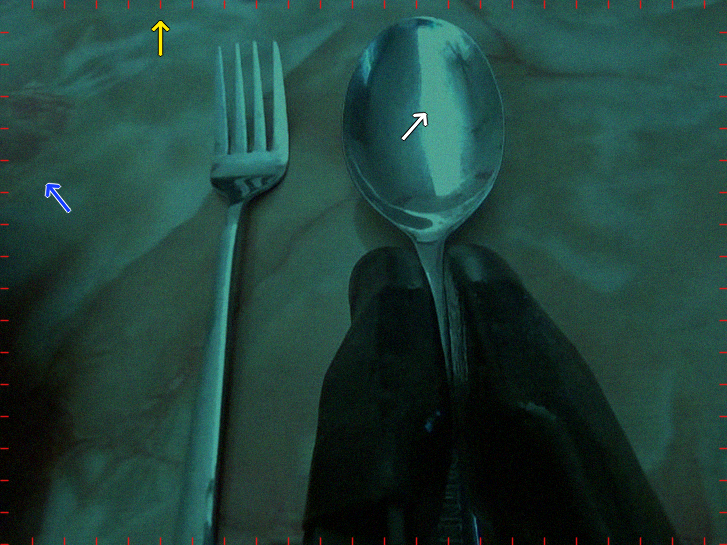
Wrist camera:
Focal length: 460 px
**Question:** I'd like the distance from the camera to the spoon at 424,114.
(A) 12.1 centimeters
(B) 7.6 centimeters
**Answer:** A

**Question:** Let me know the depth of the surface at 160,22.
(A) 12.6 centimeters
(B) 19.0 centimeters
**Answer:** B

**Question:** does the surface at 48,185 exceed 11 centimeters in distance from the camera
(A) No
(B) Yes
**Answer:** B

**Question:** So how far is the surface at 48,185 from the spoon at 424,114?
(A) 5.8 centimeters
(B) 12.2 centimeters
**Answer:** B

